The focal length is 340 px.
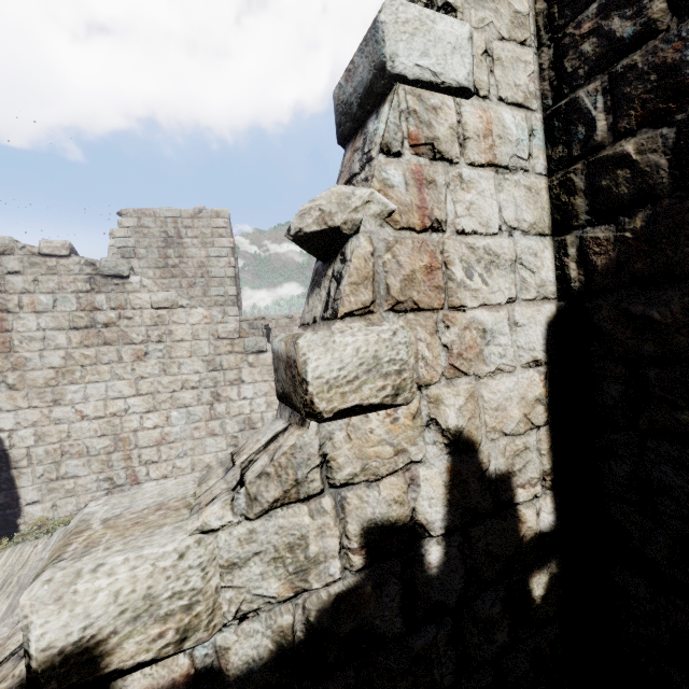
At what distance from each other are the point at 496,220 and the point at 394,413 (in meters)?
1.54

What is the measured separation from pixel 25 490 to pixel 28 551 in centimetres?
425

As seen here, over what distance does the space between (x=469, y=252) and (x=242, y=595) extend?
2337 millimetres

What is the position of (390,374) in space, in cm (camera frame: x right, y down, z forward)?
(26, 17, 197)

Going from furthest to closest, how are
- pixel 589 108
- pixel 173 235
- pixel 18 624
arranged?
pixel 173 235, pixel 589 108, pixel 18 624

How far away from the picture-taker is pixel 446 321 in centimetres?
220

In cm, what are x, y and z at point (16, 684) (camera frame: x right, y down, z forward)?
(-125, 129, 131)

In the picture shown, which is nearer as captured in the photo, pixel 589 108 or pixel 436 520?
pixel 436 520

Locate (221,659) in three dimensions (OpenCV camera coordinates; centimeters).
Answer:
(-57, 146, 159)

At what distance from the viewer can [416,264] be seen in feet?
6.93

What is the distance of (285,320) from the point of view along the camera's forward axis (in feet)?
54.2

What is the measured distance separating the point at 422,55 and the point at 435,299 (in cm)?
150

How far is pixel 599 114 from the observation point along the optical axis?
2.28 meters

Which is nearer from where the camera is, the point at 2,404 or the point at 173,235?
the point at 2,404

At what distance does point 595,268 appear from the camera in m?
2.38

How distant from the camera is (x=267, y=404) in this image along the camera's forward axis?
1088 cm

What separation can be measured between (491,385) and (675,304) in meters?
1.11

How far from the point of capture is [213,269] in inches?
576

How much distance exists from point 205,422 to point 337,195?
9544 millimetres

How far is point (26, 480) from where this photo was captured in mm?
8477

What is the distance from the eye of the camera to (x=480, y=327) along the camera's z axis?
91.3 inches

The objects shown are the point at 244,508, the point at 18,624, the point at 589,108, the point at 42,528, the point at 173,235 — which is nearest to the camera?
the point at 244,508
